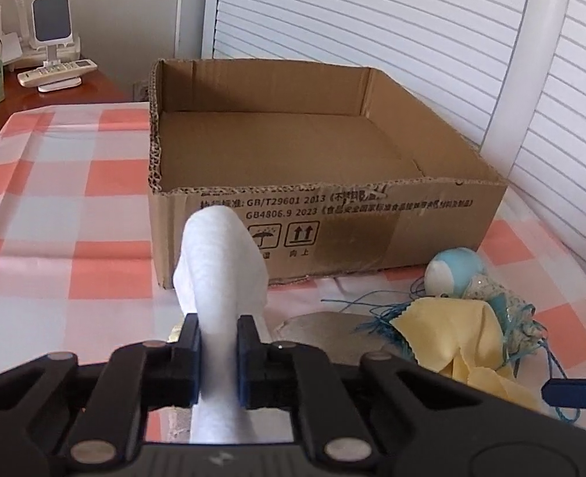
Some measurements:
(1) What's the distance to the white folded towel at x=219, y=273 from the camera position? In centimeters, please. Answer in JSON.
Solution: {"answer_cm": 14.5}
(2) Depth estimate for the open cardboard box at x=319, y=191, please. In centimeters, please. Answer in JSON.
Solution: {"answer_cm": 24.8}
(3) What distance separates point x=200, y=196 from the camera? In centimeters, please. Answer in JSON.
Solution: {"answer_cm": 22.6}
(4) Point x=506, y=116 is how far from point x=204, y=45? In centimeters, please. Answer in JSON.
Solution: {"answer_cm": 79.5}
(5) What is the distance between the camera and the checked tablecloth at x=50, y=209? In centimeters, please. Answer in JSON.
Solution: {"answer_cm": 30.5}
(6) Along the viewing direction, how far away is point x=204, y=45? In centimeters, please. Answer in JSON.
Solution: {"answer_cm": 101.4}
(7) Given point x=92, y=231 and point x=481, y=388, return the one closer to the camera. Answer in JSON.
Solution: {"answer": "point x=481, y=388"}
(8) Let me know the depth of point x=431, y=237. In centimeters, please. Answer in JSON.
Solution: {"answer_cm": 30.8}
